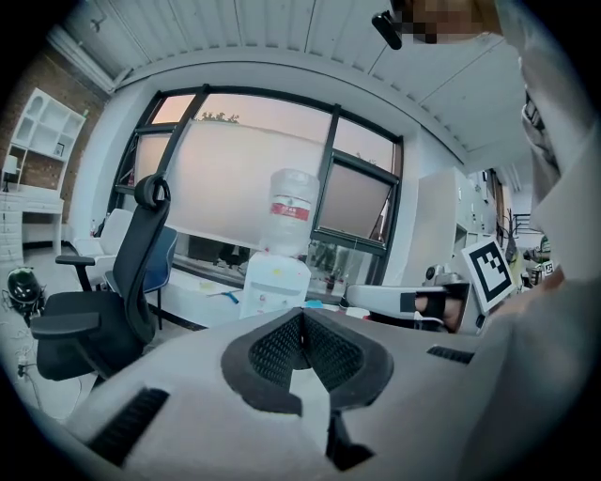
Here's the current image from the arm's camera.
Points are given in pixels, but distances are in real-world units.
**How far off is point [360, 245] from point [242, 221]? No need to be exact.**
4 feet

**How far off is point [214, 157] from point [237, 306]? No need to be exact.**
5 feet

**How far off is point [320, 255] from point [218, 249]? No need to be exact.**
4 feet

